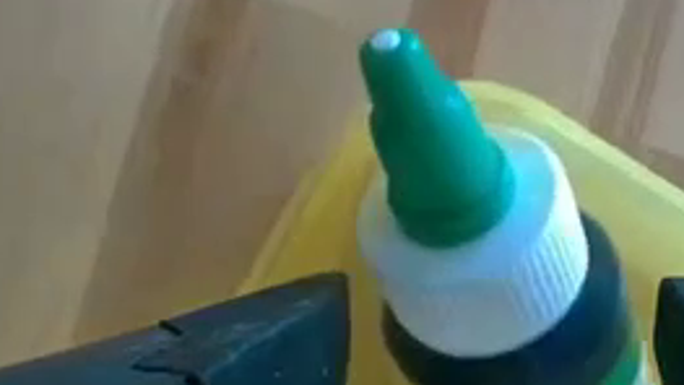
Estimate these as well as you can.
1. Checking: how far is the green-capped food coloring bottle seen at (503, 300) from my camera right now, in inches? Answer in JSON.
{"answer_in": 3.7}
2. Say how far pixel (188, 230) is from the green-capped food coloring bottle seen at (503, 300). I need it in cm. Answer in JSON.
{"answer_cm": 8.3}
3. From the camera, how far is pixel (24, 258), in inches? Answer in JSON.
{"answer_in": 6.3}
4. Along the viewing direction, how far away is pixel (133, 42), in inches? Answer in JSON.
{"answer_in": 6.2}
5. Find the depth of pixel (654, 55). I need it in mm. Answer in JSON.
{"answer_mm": 174}
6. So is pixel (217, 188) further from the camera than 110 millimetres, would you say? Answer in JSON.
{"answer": true}
